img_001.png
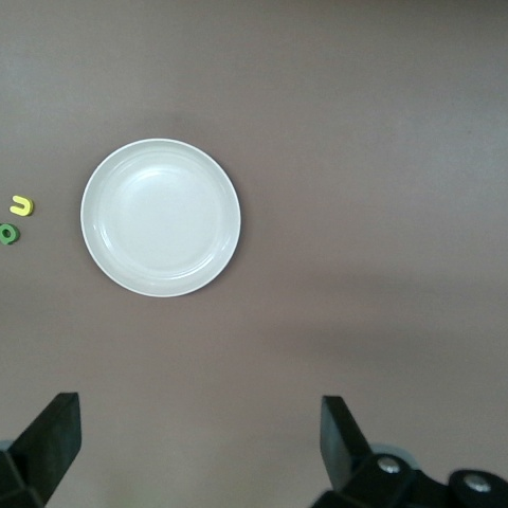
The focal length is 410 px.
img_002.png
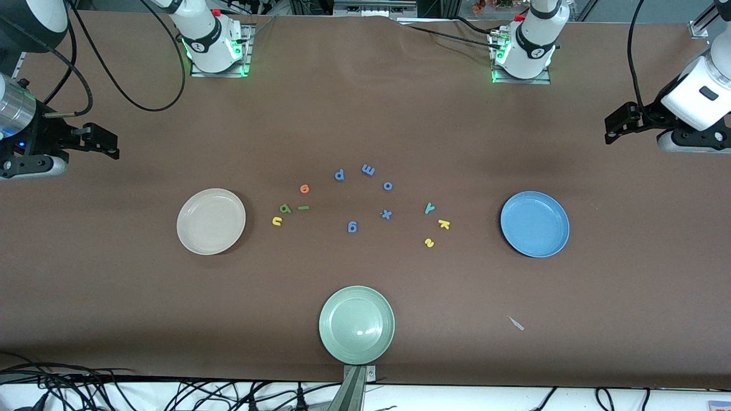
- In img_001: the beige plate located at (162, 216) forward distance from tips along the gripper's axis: 379 millimetres
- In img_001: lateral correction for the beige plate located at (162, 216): 75 millimetres left
